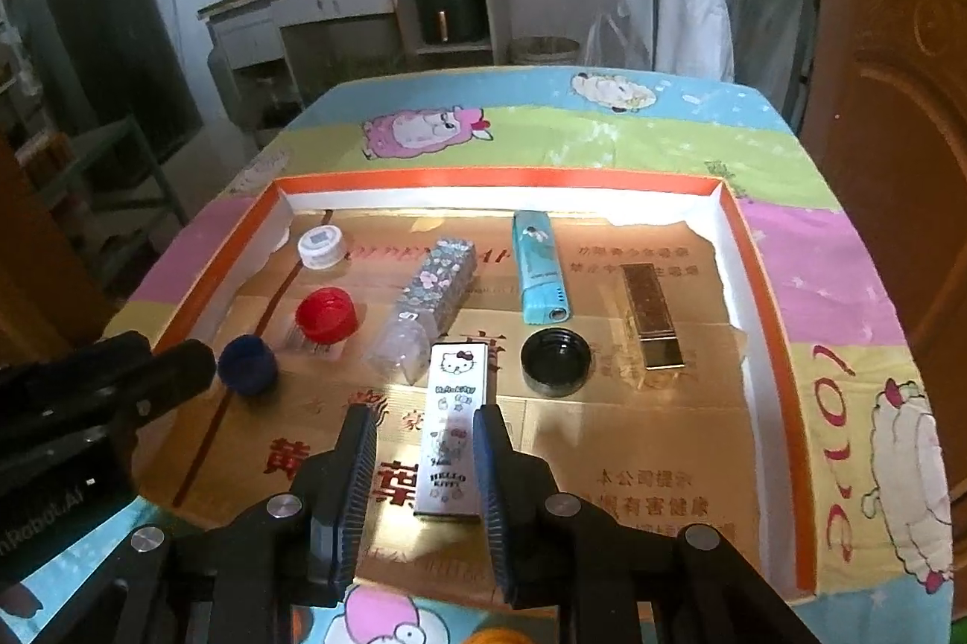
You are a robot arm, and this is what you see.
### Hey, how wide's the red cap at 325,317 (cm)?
Close to 3.0 cm.

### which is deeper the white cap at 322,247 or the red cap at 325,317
That's the white cap.

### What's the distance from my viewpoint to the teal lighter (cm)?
21.8 cm, roughly.

